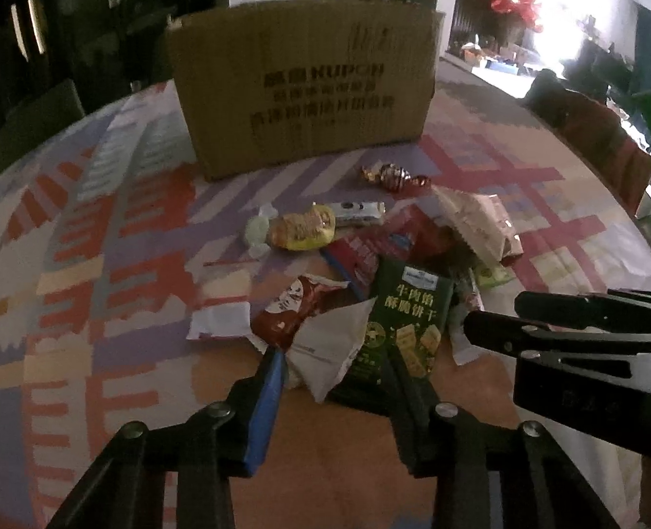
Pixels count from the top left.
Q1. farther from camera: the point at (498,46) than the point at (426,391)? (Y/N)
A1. Y

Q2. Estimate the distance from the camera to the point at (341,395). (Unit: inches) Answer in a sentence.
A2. It's 5.8 inches away.

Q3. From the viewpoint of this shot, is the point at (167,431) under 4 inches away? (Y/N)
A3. Y

